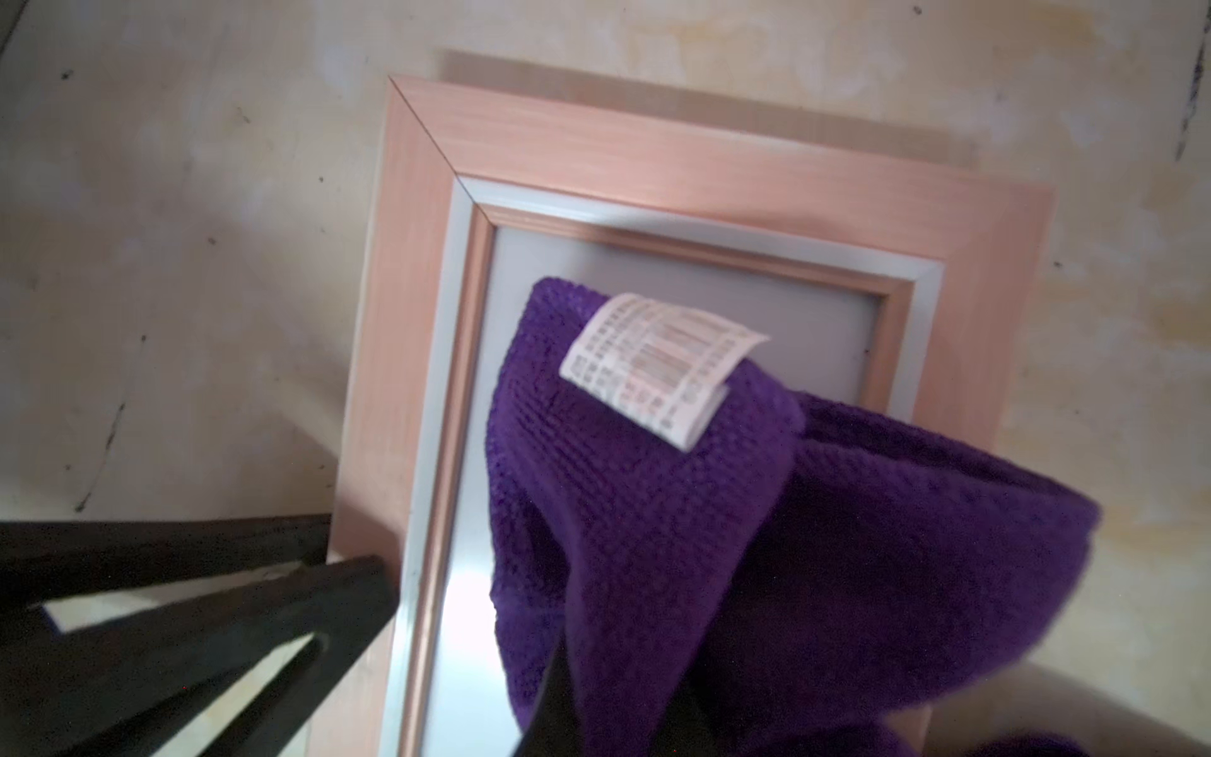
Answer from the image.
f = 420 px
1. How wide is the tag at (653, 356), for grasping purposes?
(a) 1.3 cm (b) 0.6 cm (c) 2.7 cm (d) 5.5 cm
c
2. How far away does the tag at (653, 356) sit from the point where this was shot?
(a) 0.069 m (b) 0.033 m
a
